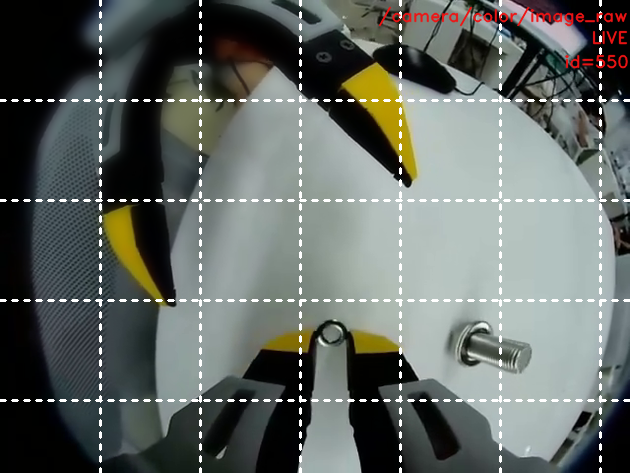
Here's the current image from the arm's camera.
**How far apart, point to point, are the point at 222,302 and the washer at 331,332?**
That's roughly 7.9 cm.

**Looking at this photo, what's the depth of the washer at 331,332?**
Roughly 12.8 cm.

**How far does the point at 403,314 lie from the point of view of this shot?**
That's 13.0 cm.

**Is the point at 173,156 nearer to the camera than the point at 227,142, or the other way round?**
Should be the point at 173,156.

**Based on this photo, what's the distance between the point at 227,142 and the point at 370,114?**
15.3 cm or so.

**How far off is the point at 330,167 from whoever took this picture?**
Roughly 15.4 cm.

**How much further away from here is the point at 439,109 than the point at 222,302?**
Looks like 3.7 cm.

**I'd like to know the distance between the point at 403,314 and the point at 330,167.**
Estimated: 12.1 cm.

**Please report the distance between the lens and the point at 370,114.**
Estimated at 6.2 cm.

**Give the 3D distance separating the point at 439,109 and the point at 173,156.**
27.0 cm or so.

